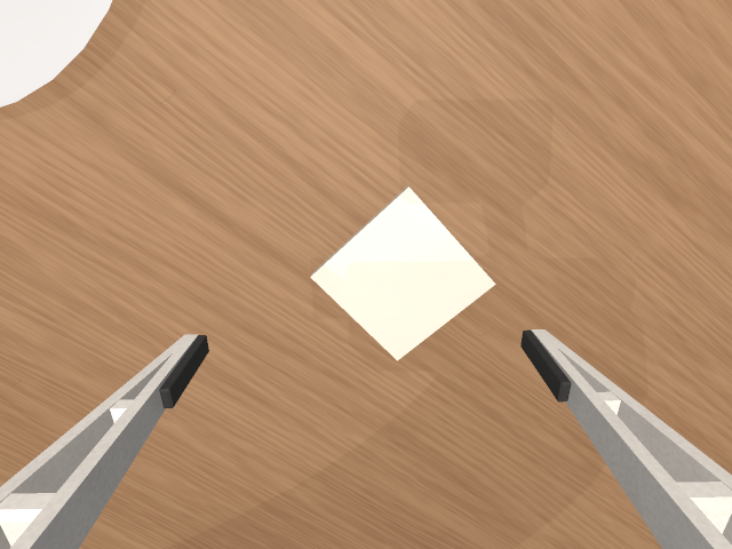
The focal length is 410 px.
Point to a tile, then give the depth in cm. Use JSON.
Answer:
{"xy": [403, 275], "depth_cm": 20.9}

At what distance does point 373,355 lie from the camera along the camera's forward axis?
0.232 meters

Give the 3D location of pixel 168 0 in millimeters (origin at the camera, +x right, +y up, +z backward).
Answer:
(-85, 117, -175)

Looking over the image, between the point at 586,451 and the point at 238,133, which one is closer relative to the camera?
the point at 238,133

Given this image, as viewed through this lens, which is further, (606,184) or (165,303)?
(165,303)

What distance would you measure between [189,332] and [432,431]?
0.512 feet

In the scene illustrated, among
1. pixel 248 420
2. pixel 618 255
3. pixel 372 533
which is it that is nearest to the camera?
pixel 618 255

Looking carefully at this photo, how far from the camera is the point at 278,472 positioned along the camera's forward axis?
26.5 cm

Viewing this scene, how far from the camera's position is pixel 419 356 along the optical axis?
0.232m

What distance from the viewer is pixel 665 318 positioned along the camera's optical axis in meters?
0.220

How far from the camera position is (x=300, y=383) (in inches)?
9.46

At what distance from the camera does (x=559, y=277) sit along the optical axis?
8.40 inches

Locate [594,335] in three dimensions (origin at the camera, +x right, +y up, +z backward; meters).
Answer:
(0.126, -0.034, -0.225)

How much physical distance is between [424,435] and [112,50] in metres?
0.258

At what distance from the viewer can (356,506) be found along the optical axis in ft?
0.895

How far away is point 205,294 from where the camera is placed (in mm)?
222

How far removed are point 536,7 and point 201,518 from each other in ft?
1.160

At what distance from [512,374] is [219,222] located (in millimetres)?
182
